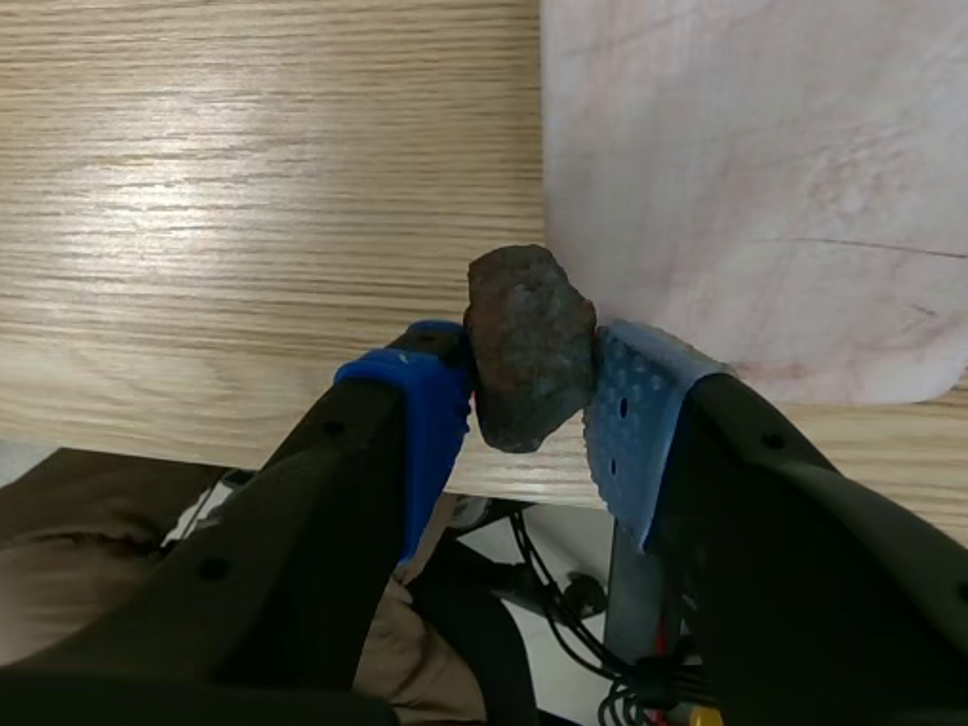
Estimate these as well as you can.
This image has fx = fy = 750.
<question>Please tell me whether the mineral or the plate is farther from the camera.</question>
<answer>mineral</answer>
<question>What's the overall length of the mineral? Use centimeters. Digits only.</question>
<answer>3</answer>
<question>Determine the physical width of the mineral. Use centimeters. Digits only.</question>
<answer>2</answer>
